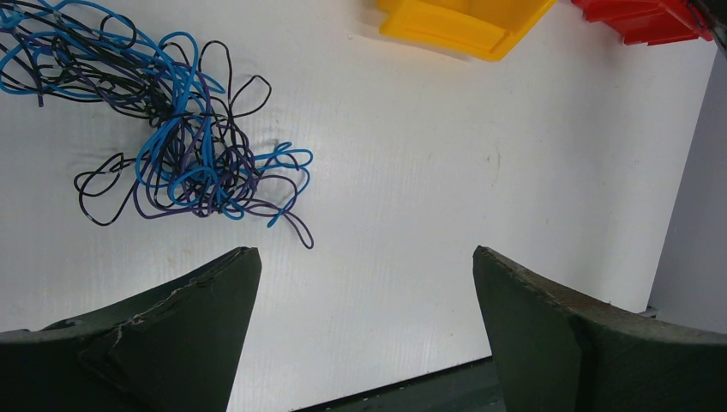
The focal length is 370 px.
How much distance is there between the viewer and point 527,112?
38.7 centimetres

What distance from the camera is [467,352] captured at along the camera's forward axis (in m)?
0.42

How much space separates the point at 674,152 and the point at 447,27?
0.55 meters

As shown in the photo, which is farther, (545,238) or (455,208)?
(545,238)

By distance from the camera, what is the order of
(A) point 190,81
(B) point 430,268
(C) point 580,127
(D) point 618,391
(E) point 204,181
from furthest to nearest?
1. (C) point 580,127
2. (B) point 430,268
3. (E) point 204,181
4. (A) point 190,81
5. (D) point 618,391

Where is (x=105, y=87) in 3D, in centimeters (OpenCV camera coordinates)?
(-14.3, -6.6, 19.9)

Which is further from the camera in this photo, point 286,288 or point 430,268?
point 430,268

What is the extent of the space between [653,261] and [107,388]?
79.8 centimetres

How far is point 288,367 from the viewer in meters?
0.30

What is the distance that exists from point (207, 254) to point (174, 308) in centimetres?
17.6

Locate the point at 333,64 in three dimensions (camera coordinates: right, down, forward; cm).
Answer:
(-2.5, -10.4, 26.8)

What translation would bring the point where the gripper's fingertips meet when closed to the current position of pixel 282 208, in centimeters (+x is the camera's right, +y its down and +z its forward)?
(-6.1, -2.0, 12.1)

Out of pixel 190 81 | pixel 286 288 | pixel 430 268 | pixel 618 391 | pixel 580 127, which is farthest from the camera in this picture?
pixel 580 127

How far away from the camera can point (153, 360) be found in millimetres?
78

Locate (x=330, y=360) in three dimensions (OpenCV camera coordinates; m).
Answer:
(-0.033, 0.130, 0.323)

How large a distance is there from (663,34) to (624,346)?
495 millimetres

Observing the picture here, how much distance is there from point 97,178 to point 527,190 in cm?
39.1

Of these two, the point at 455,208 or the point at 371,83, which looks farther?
the point at 455,208

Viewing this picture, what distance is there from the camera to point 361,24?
0.27 metres

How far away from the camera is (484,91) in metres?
0.35

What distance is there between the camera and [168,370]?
0.08m

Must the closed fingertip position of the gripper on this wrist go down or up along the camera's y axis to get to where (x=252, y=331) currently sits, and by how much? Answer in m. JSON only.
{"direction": "down", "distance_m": 0.073}

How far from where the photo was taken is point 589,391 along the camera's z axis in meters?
0.07

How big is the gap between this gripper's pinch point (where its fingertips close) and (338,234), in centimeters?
15.3

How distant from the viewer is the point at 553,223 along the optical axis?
45.6 centimetres

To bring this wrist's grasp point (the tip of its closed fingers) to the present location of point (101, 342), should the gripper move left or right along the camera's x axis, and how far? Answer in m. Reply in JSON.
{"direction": "left", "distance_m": 0.044}

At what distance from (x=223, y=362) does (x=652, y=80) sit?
63.1 cm
